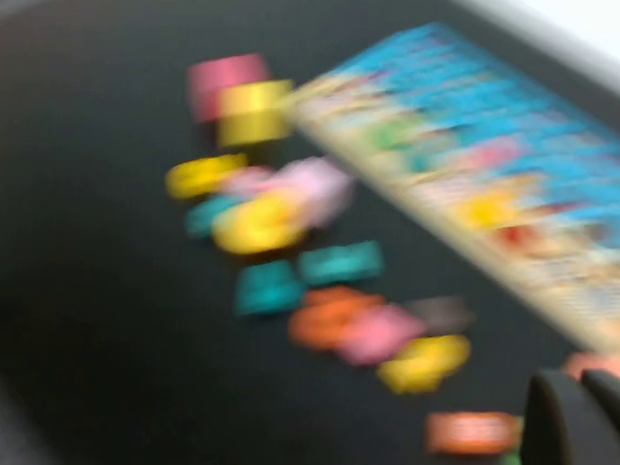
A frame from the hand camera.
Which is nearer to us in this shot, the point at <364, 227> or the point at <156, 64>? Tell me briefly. The nearer one is the point at <364, 227>.
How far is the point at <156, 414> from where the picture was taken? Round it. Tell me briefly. It's roughly 0.38 meters from the lens.
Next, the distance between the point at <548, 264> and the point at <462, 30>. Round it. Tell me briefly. It comes to 0.27 meters.
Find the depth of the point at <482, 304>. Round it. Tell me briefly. Close to 0.44 meters.
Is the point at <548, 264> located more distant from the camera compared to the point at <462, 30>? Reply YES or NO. NO
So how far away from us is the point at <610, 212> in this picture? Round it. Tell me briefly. Approximately 0.50 meters.
